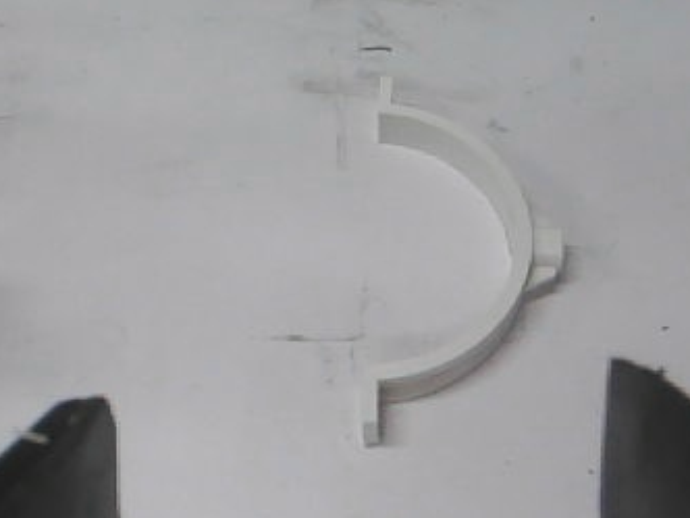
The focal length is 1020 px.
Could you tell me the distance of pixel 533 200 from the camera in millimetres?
411

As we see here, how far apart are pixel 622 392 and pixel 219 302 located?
28.9 centimetres

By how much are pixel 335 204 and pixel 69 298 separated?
0.359 ft

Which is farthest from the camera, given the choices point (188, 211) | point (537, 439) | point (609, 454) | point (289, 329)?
point (188, 211)

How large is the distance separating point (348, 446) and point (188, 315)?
0.260 ft

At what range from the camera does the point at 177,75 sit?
449 mm

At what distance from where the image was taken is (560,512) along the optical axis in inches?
13.68

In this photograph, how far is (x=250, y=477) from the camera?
35.6 centimetres

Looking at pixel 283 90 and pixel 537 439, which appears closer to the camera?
pixel 537 439

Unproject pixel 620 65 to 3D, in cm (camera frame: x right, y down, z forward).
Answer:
(12.1, -8.5, 44.4)

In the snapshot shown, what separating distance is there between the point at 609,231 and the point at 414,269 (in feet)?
0.258

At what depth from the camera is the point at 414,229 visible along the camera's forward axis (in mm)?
406

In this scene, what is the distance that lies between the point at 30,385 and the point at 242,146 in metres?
0.128

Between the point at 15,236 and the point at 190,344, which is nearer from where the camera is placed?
the point at 190,344

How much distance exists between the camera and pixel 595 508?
34.7 cm

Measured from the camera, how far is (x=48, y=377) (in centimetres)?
37.7

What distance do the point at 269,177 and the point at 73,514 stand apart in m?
0.324

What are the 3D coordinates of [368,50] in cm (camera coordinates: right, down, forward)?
(1.1, -9.3, 45.3)

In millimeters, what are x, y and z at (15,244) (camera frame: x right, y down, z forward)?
(-130, -6, 406)

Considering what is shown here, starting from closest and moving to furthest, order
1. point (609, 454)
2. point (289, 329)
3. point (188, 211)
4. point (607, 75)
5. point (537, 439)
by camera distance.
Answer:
point (609, 454)
point (537, 439)
point (289, 329)
point (188, 211)
point (607, 75)

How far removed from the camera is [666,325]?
1.248ft

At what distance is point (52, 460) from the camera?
0.097m
